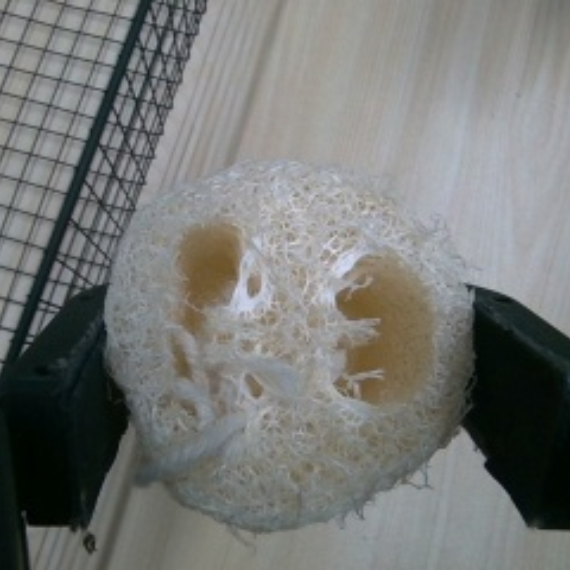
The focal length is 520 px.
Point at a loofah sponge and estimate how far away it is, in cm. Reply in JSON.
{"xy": [288, 302], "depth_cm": 8.1}
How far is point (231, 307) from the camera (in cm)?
8.1
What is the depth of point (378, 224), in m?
0.08
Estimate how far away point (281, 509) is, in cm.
7.4
